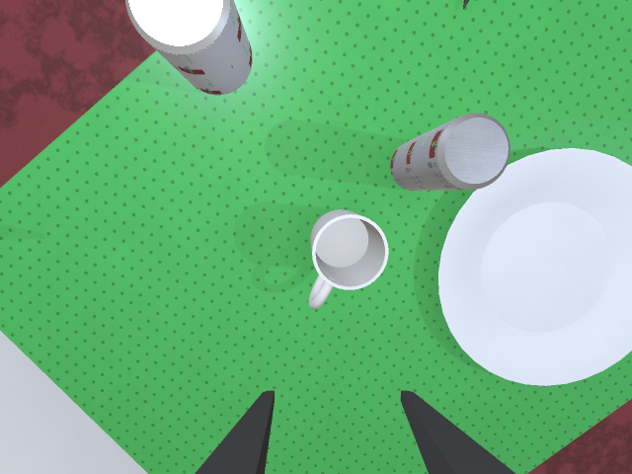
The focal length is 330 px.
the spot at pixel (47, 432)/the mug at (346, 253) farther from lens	The spot at pixel (47, 432).
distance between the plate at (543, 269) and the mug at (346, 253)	23.0 centimetres.
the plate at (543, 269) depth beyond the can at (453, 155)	15.0 centimetres.
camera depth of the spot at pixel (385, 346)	38.8 centimetres.
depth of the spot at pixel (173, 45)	23.4 centimetres.
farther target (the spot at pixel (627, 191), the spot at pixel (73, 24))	The spot at pixel (73, 24).
